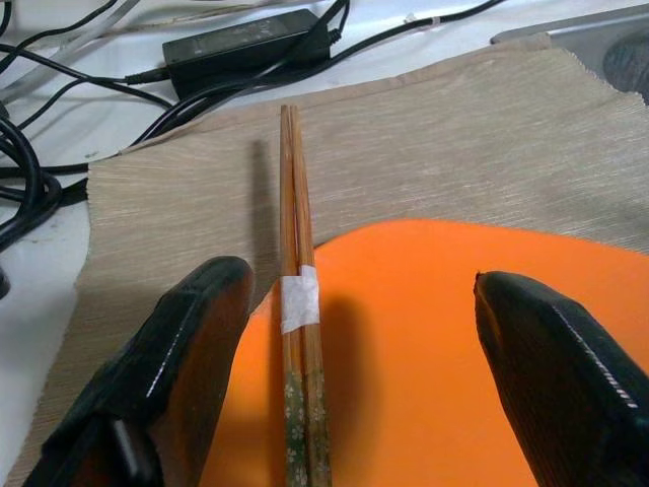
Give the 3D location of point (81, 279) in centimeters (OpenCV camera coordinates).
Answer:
(-12.7, 1.9, 21.0)

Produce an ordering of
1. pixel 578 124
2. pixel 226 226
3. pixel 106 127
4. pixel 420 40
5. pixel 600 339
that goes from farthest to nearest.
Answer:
pixel 420 40, pixel 106 127, pixel 578 124, pixel 226 226, pixel 600 339

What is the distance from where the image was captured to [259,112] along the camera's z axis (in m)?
0.298

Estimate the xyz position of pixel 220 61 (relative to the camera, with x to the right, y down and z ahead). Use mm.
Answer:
(-86, -145, 328)

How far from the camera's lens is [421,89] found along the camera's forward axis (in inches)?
11.78

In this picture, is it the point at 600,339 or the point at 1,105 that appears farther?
the point at 1,105

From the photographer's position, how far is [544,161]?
0.229 meters

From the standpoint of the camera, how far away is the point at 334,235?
20.1cm

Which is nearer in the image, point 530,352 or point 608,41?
point 530,352

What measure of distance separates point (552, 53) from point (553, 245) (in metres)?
0.207

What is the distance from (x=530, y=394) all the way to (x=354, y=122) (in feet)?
0.762

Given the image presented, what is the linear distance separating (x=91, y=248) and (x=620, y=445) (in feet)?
0.783

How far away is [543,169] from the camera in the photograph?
224 mm

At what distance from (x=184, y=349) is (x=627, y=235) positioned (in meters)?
0.201

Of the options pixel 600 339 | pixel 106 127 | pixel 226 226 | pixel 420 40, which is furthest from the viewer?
pixel 420 40

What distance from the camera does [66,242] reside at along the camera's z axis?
239 mm

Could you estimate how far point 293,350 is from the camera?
145 mm

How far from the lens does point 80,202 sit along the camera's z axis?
26.2 centimetres

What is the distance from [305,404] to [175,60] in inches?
11.82

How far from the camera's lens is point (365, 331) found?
0.157m

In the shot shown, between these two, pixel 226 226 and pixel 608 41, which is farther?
pixel 608 41

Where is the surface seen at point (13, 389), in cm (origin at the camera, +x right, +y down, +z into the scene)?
(-13.4, 6.3, 17.4)

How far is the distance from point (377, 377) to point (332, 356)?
0.018m
